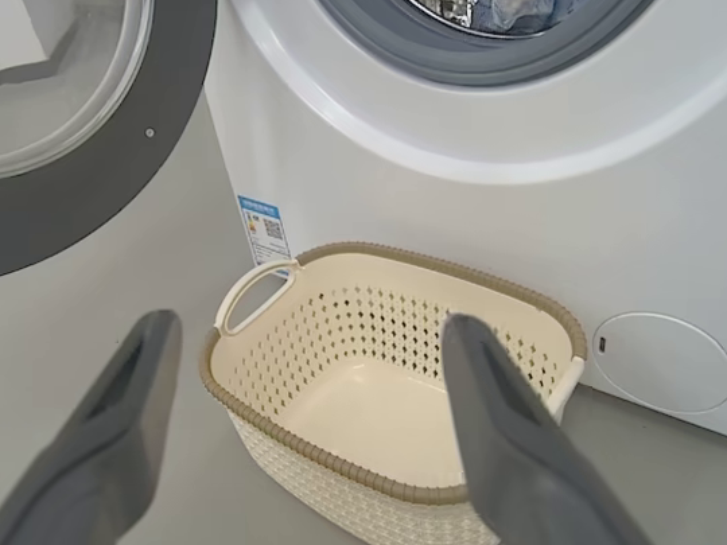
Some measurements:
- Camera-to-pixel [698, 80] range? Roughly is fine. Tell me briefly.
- 411 millimeters.
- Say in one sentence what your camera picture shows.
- An empty cream basket with a tan rim sits on the floor in front of a white front-loading machine with its round door open, with two grey gripper fingers in the foreground.
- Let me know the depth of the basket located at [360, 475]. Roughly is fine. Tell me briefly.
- 418 millimeters.
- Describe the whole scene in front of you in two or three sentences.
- Your two blurry grey gripper fingers reach in from the bottom of the view over an empty cream basket with small holes in its sides and a tan rim. Behind it is a white front-loading machine with its round door swung open to the left and some bluish fabric visible inside the drum. The floor is grey, and a blue and white label is stuck to the machine's front.
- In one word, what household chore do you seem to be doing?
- Laundry
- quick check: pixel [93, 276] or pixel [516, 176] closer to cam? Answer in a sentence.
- That's pixel [516, 176].
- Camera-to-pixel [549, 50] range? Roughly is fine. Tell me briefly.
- Estimated at 453 millimeters.
